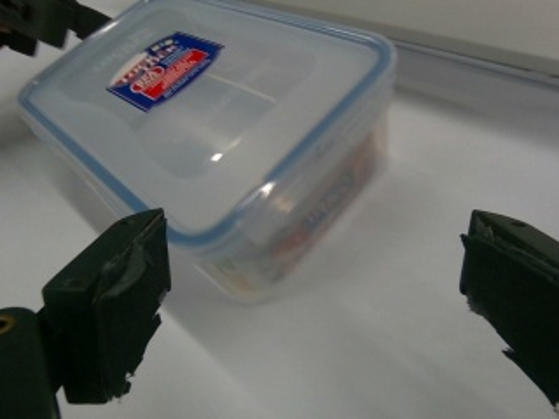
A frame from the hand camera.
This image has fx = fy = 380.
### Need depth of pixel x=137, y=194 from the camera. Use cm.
From where the picture was taken, pixel x=137, y=194 is about 14.4 cm away.

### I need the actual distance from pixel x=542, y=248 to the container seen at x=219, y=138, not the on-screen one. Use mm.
Measured point to point, pixel x=542, y=248 and the container seen at x=219, y=138 are 110 mm apart.

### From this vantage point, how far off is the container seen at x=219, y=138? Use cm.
From where the picture was taken, the container seen at x=219, y=138 is about 14.6 cm away.

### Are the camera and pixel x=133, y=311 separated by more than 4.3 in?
No

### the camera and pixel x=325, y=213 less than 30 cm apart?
Yes

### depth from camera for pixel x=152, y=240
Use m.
The distance from the camera to pixel x=152, y=240 is 0.086 m.

